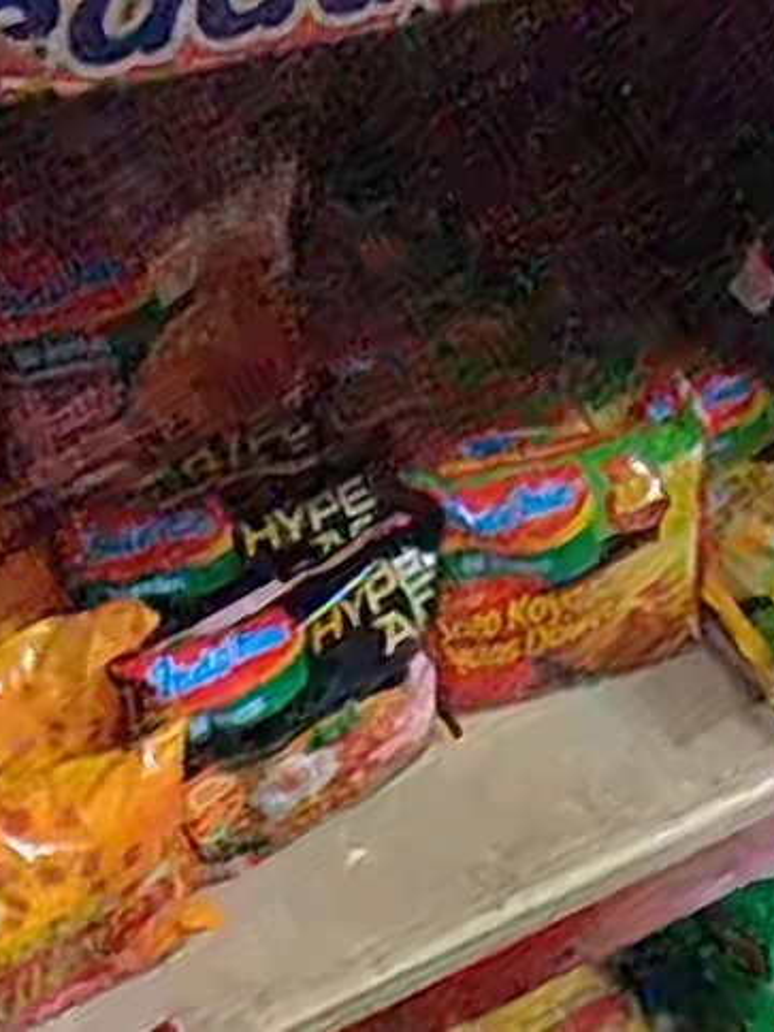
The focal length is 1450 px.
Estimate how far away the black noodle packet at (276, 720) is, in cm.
50.7
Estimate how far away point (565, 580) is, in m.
0.540
